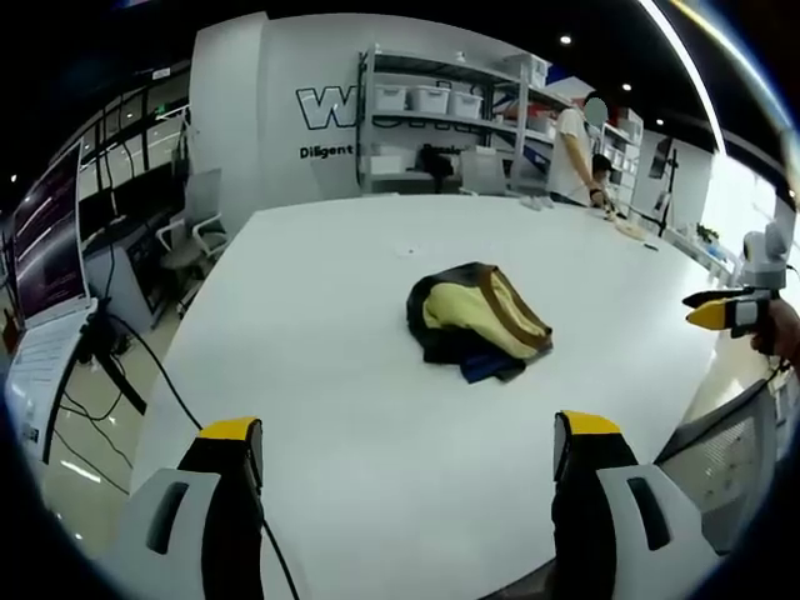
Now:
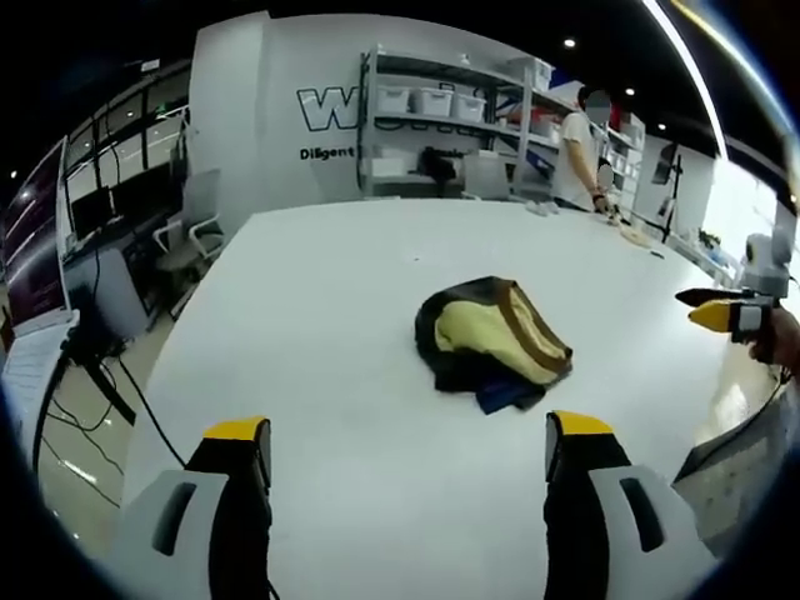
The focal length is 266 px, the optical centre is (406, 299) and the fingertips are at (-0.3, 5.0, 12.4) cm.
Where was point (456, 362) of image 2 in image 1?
[442, 337]
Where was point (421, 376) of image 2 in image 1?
[411, 352]
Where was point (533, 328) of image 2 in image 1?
[512, 307]
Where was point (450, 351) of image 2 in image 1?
[437, 328]
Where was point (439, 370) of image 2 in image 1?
[427, 345]
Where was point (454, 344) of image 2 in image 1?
[440, 321]
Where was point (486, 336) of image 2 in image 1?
[468, 314]
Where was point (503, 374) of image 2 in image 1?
[484, 348]
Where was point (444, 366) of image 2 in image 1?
[431, 342]
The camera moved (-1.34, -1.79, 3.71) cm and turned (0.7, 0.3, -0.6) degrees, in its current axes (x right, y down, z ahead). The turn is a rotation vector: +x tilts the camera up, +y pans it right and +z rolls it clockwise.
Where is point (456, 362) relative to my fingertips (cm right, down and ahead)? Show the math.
Same point in image 1: (442, 337)
Lens distortion: too large to triangulate
Depth ≈ 28.9 cm
Right of the camera ≈ 5.7 cm
Down from the camera ≈ 7.0 cm
From the fingertips = (right, down, depth) − fingertips = (5.7, 7.0, 28.9) − (-0.3, 5.0, 12.4) = (6.0, 2.0, 16.5) cm
Between the fingers? no
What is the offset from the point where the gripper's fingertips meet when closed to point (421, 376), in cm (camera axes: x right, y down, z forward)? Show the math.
Same point in image 1: (411, 352)
Lens distortion: too large to triangulate
Depth ≈ 29.7 cm
Right of the camera ≈ 1.8 cm
Down from the camera ≈ 8.9 cm
From the fingertips = (right, down, depth) − fingertips = (1.8, 8.9, 29.7) − (-0.3, 5.0, 12.4) = (2.1, 3.9, 17.3) cm
Between the fingers? no
